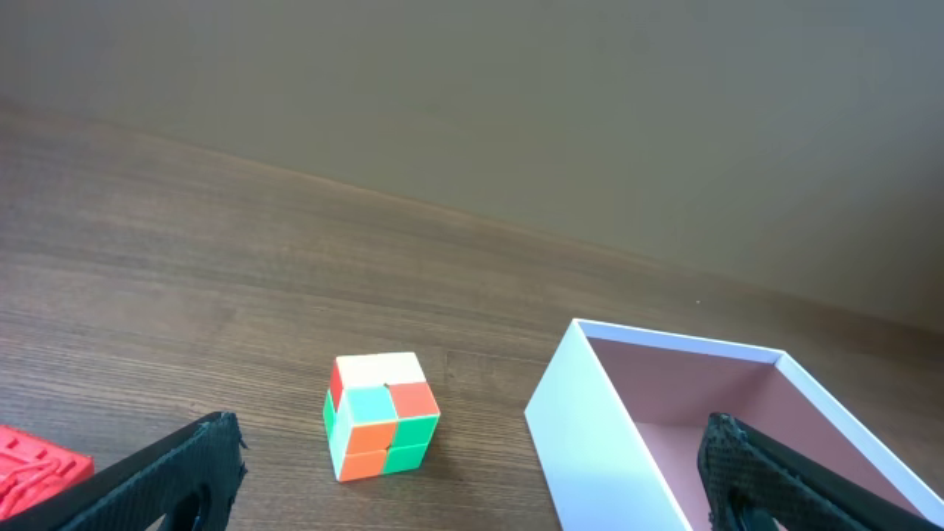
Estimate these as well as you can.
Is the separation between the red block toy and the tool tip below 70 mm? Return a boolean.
False
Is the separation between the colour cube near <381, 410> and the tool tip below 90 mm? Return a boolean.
False
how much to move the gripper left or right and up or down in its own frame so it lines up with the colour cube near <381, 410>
Left 48 mm, then down 107 mm
